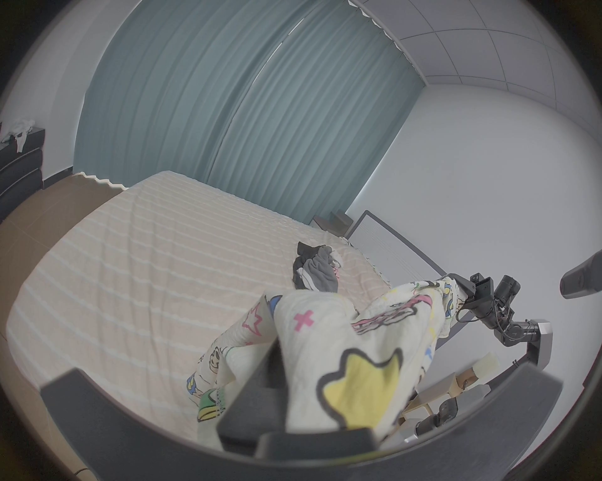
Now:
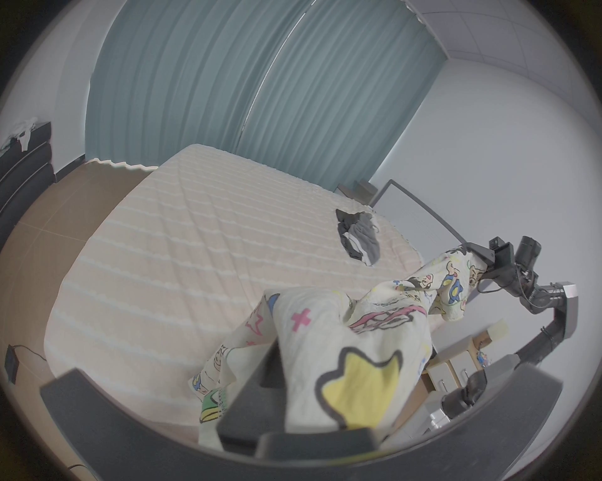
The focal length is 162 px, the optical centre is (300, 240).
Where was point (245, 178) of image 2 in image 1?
[203, 207]
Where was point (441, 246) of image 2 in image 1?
[418, 279]
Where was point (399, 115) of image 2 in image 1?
[375, 145]
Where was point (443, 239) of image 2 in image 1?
[422, 272]
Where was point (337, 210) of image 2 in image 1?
[299, 243]
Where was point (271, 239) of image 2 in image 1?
[203, 273]
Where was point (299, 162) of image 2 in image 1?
[273, 191]
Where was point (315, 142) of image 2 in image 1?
[288, 172]
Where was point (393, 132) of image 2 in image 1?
[369, 162]
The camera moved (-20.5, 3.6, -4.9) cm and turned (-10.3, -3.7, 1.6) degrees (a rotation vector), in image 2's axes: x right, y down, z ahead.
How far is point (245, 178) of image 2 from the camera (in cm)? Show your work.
In image 1: (203, 207)
Lens distortion: too large to triangulate
Estimated depth ≈ 92.1 cm
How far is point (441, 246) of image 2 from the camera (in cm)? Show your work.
In image 1: (418, 279)
Lens distortion: too large to triangulate
Estimated depth ≈ 115.0 cm
